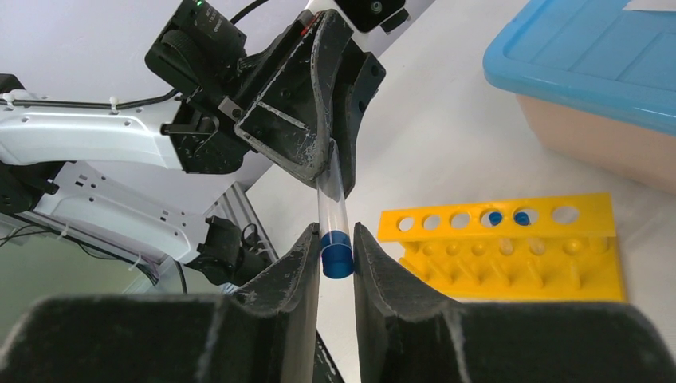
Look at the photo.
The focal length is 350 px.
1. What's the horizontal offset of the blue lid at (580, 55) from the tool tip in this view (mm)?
right by 225 millimeters
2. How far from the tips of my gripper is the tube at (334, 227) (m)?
about 0.007 meters
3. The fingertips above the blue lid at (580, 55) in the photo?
no
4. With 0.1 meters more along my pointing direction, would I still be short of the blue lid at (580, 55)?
yes
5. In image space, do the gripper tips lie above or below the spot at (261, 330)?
above
